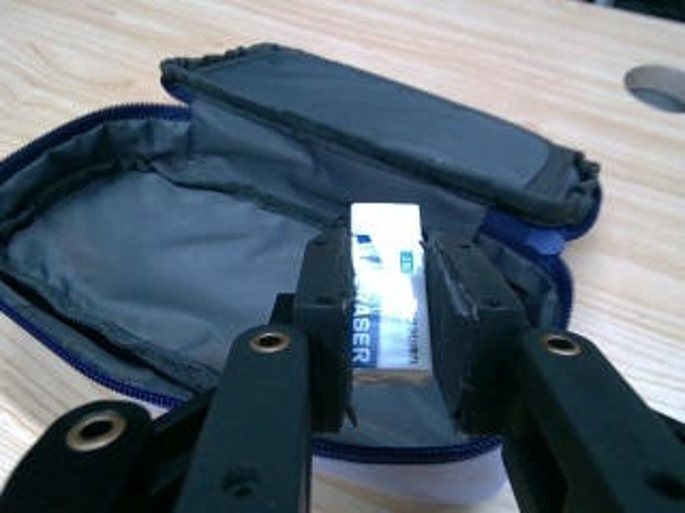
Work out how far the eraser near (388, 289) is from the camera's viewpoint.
0.105 m from the camera.
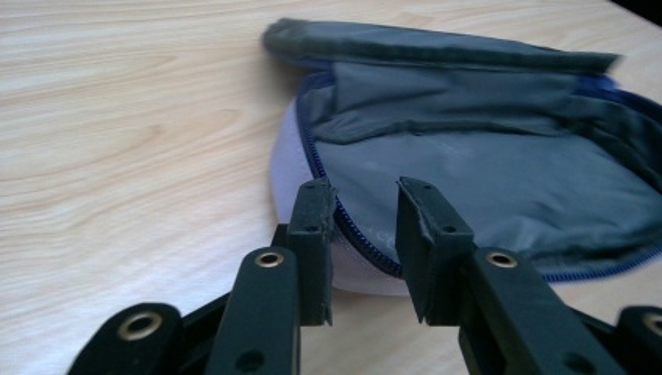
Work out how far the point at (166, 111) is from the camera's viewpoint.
0.191 m from the camera.
